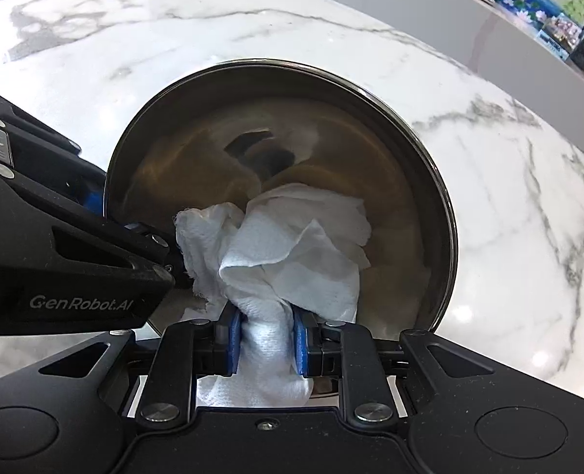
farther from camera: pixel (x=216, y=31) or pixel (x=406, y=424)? Pixel (x=216, y=31).
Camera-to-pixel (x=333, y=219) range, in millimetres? Approximately 125 mm.
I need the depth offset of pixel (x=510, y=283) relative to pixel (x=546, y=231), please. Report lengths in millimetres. Approximately -39 mm.
